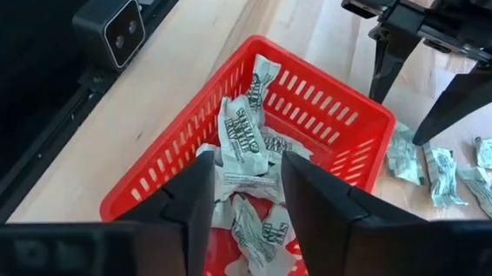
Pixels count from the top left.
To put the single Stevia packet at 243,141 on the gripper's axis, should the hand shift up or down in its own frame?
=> down
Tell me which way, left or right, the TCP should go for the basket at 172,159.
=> left
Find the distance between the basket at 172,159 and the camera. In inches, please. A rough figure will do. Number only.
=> 7
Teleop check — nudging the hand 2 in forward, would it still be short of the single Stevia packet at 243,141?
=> yes
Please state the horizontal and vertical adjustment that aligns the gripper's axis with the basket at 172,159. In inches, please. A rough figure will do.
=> left by 2, then down by 1
